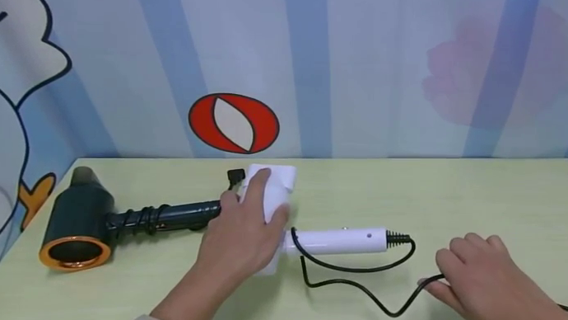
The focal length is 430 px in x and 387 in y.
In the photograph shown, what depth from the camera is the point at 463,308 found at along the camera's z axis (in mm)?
415

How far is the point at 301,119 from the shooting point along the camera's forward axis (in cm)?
69.4

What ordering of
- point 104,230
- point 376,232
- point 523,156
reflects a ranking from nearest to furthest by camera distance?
point 376,232 < point 104,230 < point 523,156

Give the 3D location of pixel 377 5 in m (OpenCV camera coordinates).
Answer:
(0.120, -0.223, 0.532)

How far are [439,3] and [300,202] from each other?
0.380 meters

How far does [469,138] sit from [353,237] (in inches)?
12.80

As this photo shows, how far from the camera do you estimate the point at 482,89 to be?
0.604m

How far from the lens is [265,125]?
0.708 meters

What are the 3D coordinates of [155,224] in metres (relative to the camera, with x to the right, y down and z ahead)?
(-0.170, 0.095, 0.633)

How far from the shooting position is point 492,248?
1.442ft

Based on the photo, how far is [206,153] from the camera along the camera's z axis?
770mm

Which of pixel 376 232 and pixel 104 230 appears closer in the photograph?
pixel 376 232

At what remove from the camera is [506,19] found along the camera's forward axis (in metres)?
0.511

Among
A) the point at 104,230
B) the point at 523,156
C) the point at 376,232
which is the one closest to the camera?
the point at 376,232

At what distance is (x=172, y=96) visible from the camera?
2.248ft

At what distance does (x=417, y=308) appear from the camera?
52.3 centimetres

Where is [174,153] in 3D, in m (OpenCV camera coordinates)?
(-0.182, -0.013, 0.779)

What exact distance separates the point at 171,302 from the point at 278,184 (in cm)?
19.7

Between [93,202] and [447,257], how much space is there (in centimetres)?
48.1

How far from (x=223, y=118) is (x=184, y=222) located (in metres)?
0.184

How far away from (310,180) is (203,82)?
236 mm

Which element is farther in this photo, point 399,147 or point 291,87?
point 399,147
